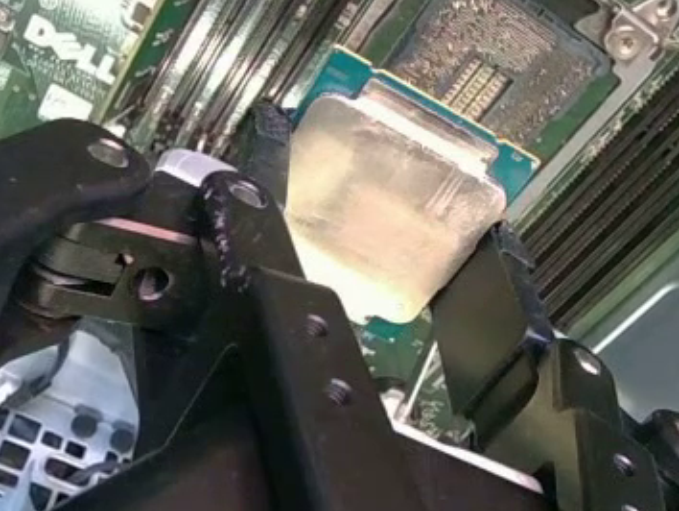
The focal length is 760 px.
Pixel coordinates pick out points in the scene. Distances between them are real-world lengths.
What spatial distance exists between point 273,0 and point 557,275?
0.413 feet

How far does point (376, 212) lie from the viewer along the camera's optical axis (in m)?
0.14

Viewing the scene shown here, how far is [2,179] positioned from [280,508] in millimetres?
51

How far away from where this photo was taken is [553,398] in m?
0.11

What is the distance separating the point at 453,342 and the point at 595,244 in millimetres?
117

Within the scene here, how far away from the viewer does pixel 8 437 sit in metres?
0.29

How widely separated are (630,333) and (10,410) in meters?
0.23

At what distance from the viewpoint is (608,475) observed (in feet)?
0.30

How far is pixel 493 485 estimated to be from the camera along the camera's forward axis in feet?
0.29

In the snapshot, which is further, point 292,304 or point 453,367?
point 453,367

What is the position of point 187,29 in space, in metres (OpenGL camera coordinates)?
(-0.040, 0.060, -0.200)

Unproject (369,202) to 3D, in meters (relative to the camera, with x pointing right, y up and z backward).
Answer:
(0.006, 0.010, -0.143)

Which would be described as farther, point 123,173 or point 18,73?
point 18,73

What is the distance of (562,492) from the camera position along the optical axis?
9.0 centimetres

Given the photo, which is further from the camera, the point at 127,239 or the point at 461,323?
the point at 461,323

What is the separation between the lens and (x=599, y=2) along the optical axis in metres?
0.20

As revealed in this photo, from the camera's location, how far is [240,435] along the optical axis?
0.08m

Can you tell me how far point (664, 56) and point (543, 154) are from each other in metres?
0.04

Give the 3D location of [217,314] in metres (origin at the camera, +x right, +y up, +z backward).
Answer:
(-0.015, -0.007, -0.095)

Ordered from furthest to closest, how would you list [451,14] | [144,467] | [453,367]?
[451,14]
[453,367]
[144,467]

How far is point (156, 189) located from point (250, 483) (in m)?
0.06

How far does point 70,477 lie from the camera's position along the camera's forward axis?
0.963 feet

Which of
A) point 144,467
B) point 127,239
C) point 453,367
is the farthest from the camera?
point 453,367
